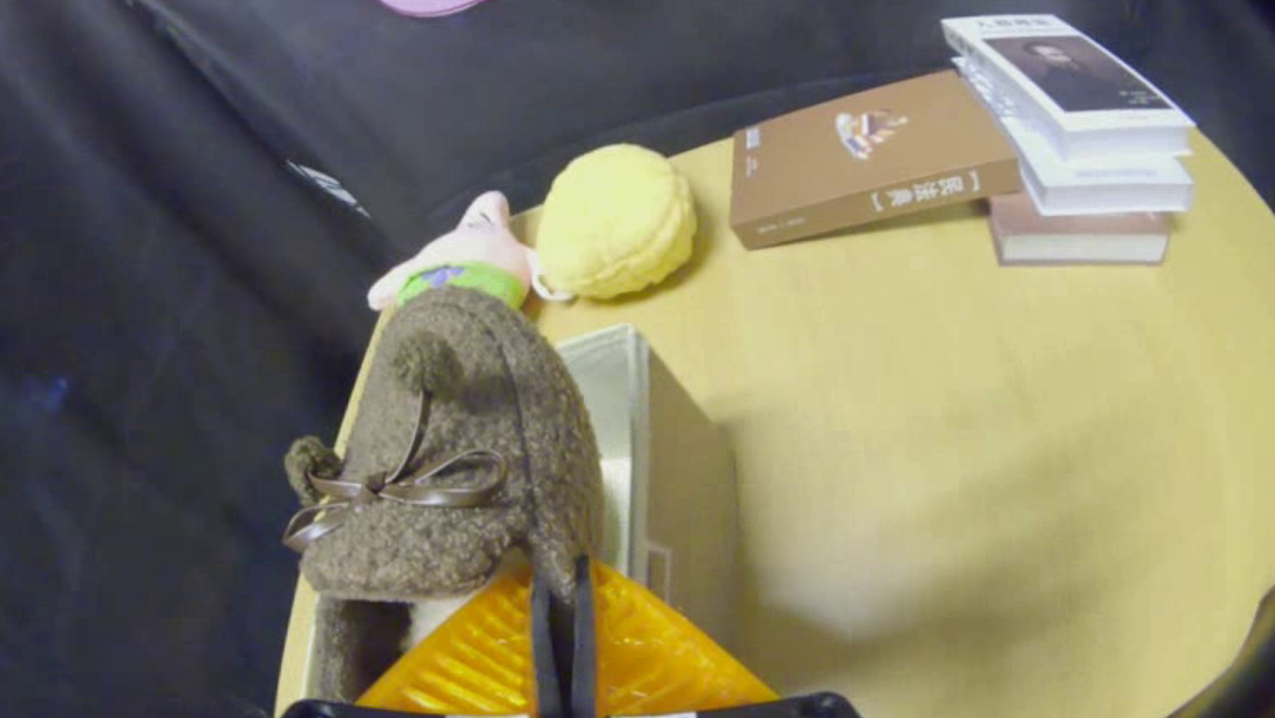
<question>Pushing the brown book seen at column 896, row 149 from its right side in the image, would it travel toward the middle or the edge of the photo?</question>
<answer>the middle</answer>
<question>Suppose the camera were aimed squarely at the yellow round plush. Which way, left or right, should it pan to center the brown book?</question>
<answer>right</answer>
